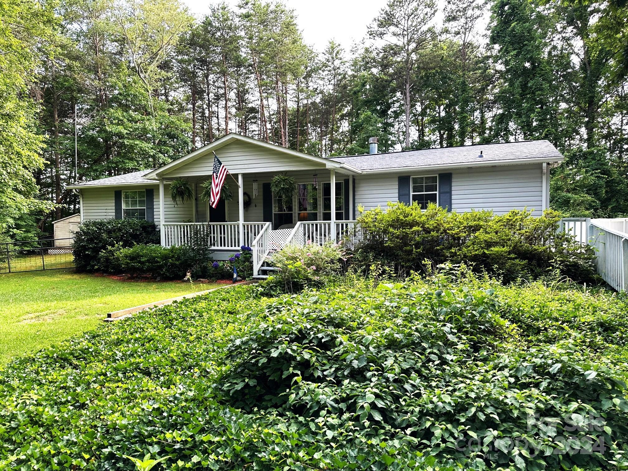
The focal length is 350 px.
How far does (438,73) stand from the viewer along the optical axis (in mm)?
24500

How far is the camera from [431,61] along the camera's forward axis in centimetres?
2370

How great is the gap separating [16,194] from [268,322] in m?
16.1

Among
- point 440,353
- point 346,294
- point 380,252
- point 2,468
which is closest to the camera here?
point 2,468

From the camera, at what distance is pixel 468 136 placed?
24812 millimetres

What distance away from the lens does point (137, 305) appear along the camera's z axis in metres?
6.77

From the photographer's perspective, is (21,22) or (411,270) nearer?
(411,270)

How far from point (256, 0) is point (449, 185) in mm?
22004

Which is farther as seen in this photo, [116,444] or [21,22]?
[21,22]

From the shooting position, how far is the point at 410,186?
10.5 metres

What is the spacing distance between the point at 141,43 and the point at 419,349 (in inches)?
1063

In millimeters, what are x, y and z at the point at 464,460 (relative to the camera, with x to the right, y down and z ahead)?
(807, 1208, 1898)

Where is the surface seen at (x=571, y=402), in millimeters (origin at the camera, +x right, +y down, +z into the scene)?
(1493, 971, 2055)

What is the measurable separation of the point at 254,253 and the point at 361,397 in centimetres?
740

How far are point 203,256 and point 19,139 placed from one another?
31.9 feet

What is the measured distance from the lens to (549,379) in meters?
2.31

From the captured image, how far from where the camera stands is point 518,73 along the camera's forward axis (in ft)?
68.3

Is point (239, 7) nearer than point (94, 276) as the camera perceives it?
No

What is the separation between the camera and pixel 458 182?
1011 cm

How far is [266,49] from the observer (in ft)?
80.5

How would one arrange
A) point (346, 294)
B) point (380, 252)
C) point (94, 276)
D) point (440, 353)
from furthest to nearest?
point (94, 276) > point (380, 252) > point (346, 294) > point (440, 353)

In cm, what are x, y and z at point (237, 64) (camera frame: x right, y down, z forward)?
(-559, -1245, 2577)

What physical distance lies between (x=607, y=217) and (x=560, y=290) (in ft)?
50.5
